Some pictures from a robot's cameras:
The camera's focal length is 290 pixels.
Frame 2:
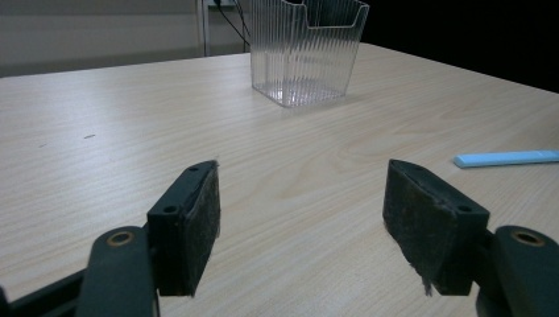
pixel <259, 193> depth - 19.5 centimeters
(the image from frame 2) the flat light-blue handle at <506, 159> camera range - 25.0 centimeters
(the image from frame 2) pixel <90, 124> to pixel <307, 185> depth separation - 4.9 centimeters
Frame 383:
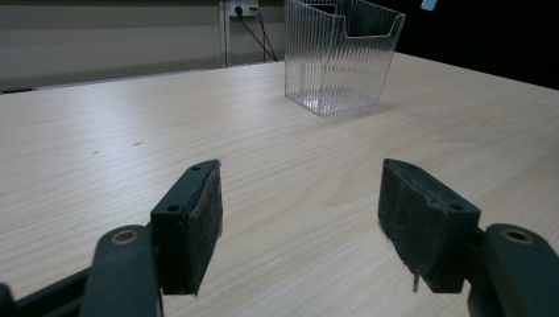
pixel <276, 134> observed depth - 28.3 centimeters
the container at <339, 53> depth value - 28.8 centimeters
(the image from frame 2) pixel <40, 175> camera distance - 19.3 centimeters
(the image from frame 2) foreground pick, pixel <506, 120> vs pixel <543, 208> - pixel <543, 208>
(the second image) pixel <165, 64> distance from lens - 135.8 centimeters
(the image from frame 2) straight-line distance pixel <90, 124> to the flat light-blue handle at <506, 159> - 37.3 centimeters
